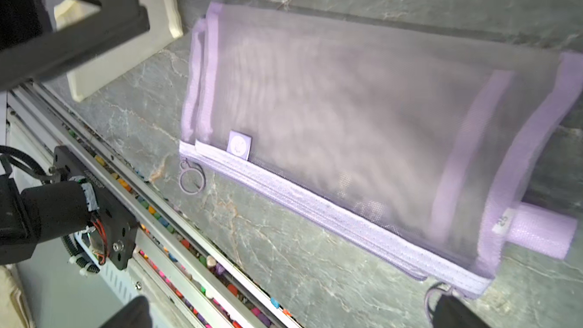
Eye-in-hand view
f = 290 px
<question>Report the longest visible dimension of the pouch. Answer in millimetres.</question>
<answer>It's 255 millimeters long.</answer>
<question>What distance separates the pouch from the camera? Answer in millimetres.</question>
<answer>193 millimeters.</answer>
